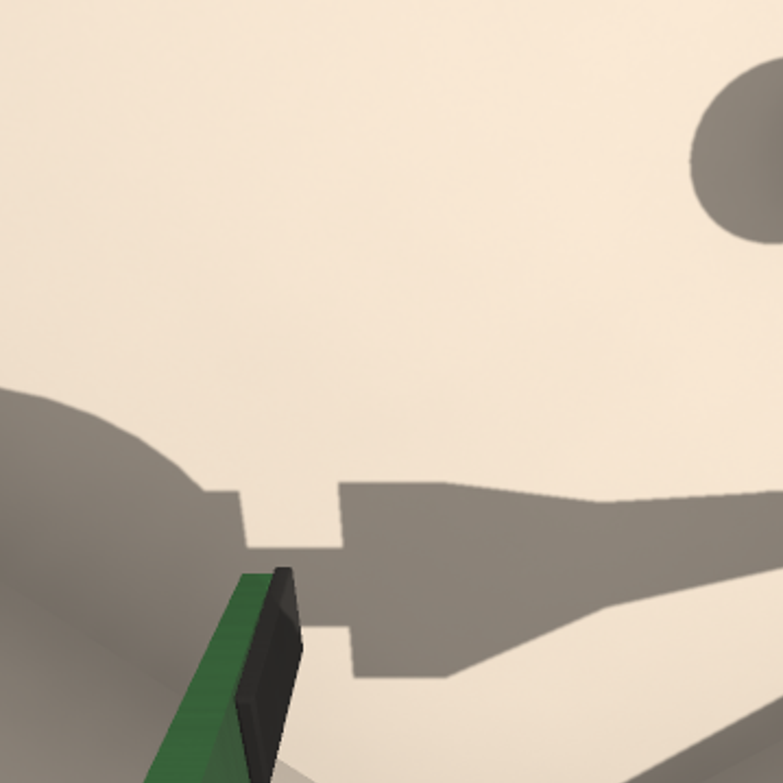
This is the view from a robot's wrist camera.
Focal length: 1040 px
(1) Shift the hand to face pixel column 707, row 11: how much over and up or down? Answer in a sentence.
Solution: 1.2 centimeters right and 7.2 centimeters up should do it.
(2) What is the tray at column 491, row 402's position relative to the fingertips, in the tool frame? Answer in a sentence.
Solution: You'd move 1.3 centimeters left, 2.1 centimeters up and 1.9 centimeters forward.
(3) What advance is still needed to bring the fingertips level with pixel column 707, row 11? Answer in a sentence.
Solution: That'd be 1.6 centimeters.
